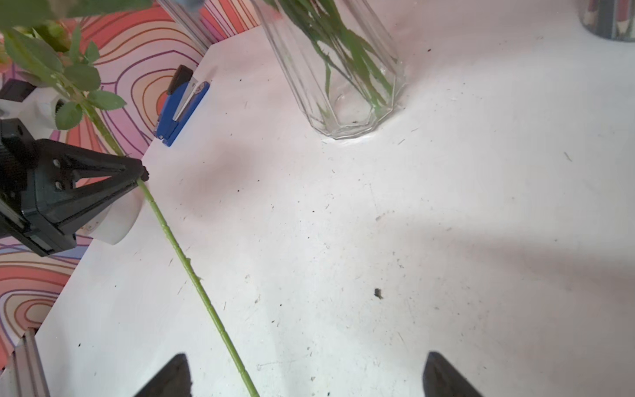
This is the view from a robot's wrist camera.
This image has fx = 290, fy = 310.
Question: From where this photo was taken, how far away is the spot at pixel x=159, y=132?
Answer: about 0.58m

Question: Checking: how far is the white table near x=493, y=236 from my camera right now?
Answer: about 0.20m

Question: What's the depth of the spot at pixel x=509, y=239 in this frame?
Answer: about 0.20m

Question: What's the depth of the spot at pixel x=314, y=324 in this frame?
Answer: about 0.24m

Question: Give the depth of the spot at pixel x=493, y=369 relative to the camera.
Answer: about 0.17m

Question: Give me the direct distance from the spot at pixel x=332, y=216 to the white table near x=493, y=236.
Answer: about 0.13m

Question: camera to the spot at pixel x=205, y=110 distance pls
Answer: about 0.58m

